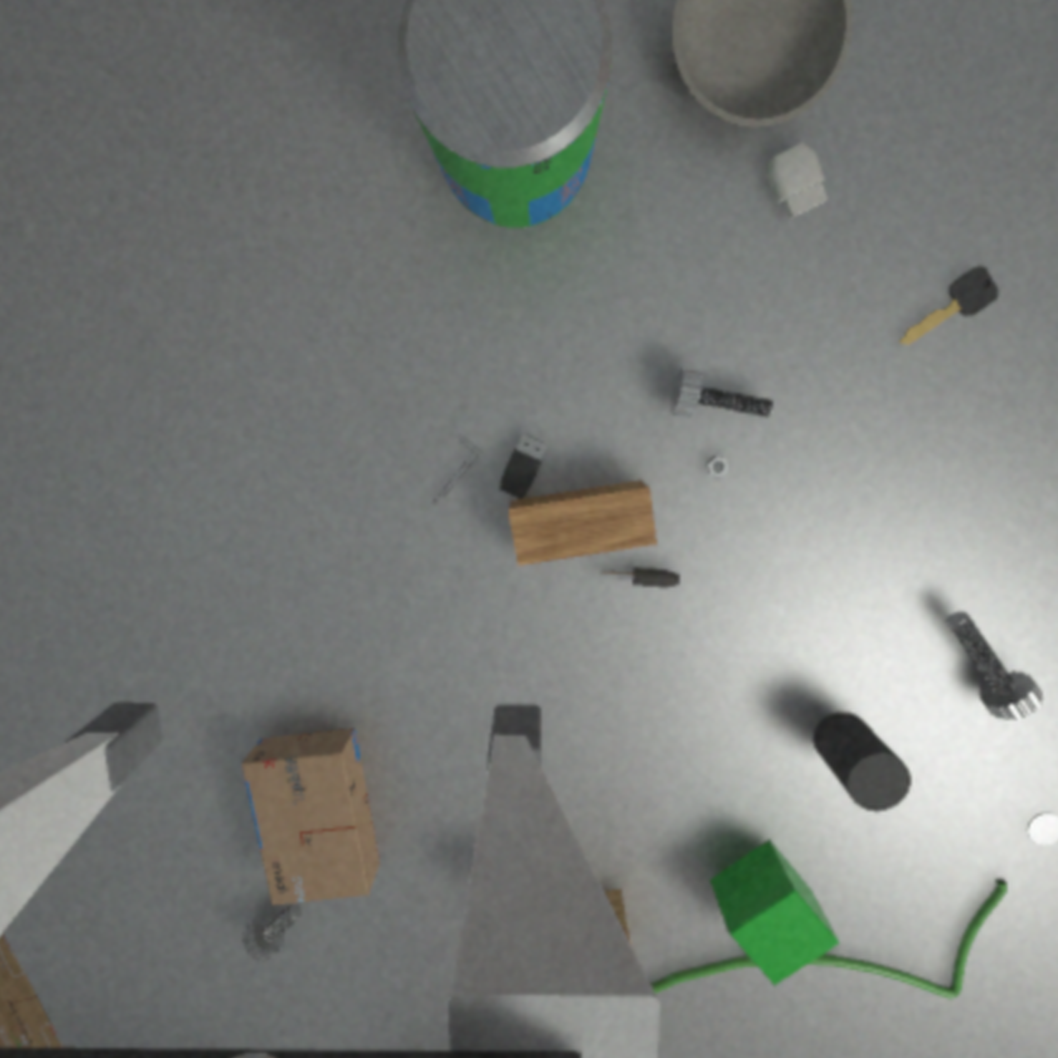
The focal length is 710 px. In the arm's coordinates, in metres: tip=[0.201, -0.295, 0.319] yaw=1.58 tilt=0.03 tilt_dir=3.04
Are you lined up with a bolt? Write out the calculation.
Bolt: at (711, 396)
Where the gripper would land: (466, 501)
Gap right in the image ~ 0.126 m
Gap up in the image ~ 0.056 m
Image right, in the arm's axes = (cos(yaw), sin(yaw)) = (cos(1.58), sin(1.58)) = (-0.009, 1.000)
Image up, in the arm's axes = (-sin(yaw), cos(yaw)) = (-1.000, -0.009)
Move = gap right * image right + gap up * image up = 0.126 * (-0.009, 1.000) + 0.056 * (-1.000, -0.009) = (-0.057, 0.125) m
Goal = tip + move = (0.201, -0.295) + (-0.057, 0.125) = (0.144, -0.170) m
Distance to move = sqrt((-0.057)**2 + 0.125**2) = 0.137 m
Lined up (within 0.02 m)? 0.137 >= 0.02, so no
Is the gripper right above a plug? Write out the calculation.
Plug: at (522, 467)
Where the gripper would land: (466, 501)
Gap right in the image ~ 0.030 m
Gap up in the image ~ 0.020 m
Image right, in the arm's axes = (cos(yaw), sin(yaw)) = (cos(1.58), sin(1.58)) = (-0.009, 1.000)
Image up, in the arm's axes = (-sin(yaw), cos(yaw)) = (-1.000, -0.009)
Move = gap right * image right + gap up * image up = 0.030 * (-0.009, 1.000) + 0.020 * (-1.000, -0.009) = (-0.020, 0.030) m
Goal = tip + move = (0.201, -0.295) + (-0.020, 0.030) = (0.181, -0.265) m
Distance to move = sqrt((-0.020)**2 + 0.030**2) = 0.036 m
Lined up (within 0.02 m)? 0.036 >= 0.02, so no
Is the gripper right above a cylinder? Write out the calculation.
Cylinder: at (862, 762)
Where the gripper would land: (466, 501)
Gap right in the image ~ 0.204 m
Gap up in the image ~ -0.125 m
Image right, in the arm's axes = (cos(yaw), sin(yaw)) = (cos(1.58), sin(1.58)) = (-0.009, 1.000)
Image up, in the arm's axes = (-sin(yaw), cos(yaw)) = (-1.000, -0.009)
Move = gap right * image right + gap up * image up = 0.204 * (-0.009, 1.000) + (-0.125) * (-1.000, -0.009) = (0.123, 0.205) m
Goal = tip + move = (0.201, -0.295) + (0.123, 0.205) = (0.324, -0.090) m
Distance to move = sqrt(0.123**2 + 0.205**2) = 0.239 m
Lined up (within 0.02 m)? 0.239 >= 0.02, so no
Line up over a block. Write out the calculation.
Block: at (583, 522)
Where the gripper would land: (466, 501)
Gap right in the image ~ 0.061 m
Gap up in the image ~ -0.006 m
Image right, in the arm's axes = (cos(yaw), sin(yaw)) = (cos(1.58), sin(1.58)) = (-0.009, 1.000)
Image up, in the arm's axes = (-sin(yaw), cos(yaw)) = (-1.000, -0.009)
Move = gap right * image right + gap up * image up = 0.061 * (-0.009, 1.000) + (-0.006) * (-1.000, -0.009) = (0.005, 0.061) m
Goal = tip + move = (0.201, -0.295) + (0.005, 0.061) = (0.206, -0.234) m
Distance to move = sqrt(0.005**2 + 0.061**2) = 0.061 m
Already lined up (within 0.02 m)? 0.061 >= 0.02, so no
